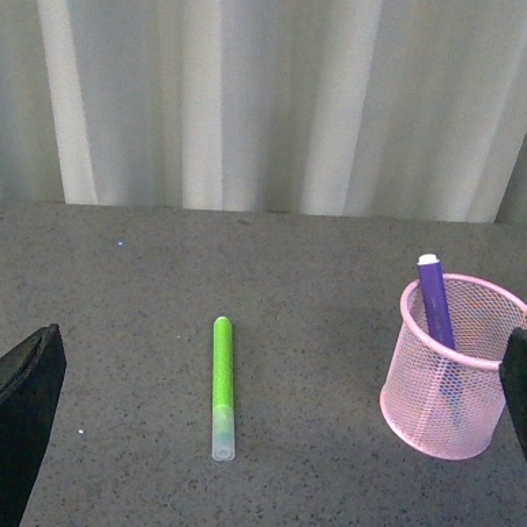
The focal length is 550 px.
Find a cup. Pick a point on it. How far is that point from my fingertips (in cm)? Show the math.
Where the fingertips would meet: at (276, 350), depth ≈ 10.2 cm
Cup: at (456, 372), depth ≈ 33.3 cm
Ahead = object depth - fingertip depth = 33.3 - 10.2 = 23.1 cm
Right of the fingertips ≈ 13.2 cm
Down from the fingertips ≈ 6.3 cm
Straight-line distance = √(ahead² + right² + down²) = √(23.1² + 13.2² + 6.3²) = 27.3 cm
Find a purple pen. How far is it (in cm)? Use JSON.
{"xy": [435, 298], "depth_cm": 37.1}
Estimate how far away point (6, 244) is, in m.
0.584
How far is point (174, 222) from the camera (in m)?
0.641
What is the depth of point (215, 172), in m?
0.626
